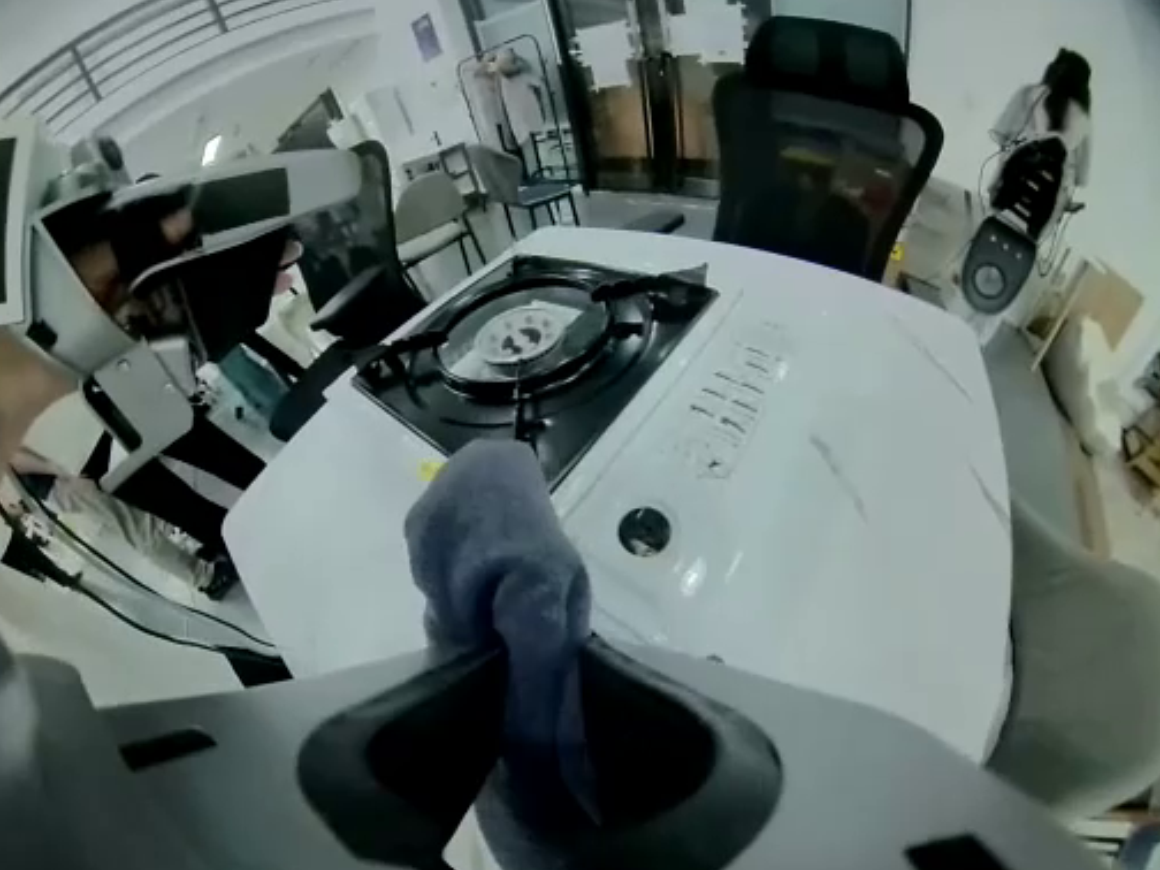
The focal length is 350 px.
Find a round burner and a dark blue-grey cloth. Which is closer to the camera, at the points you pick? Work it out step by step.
Round burner: at (521, 334), depth ≈ 25.3 cm
Dark blue-grey cloth: at (500, 574), depth ≈ 9.8 cm
Compare the depths: 9.8 < 25.3
Closer to the camera: dark blue-grey cloth
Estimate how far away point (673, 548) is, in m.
0.14
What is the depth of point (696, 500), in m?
0.14
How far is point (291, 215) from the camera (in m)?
0.10
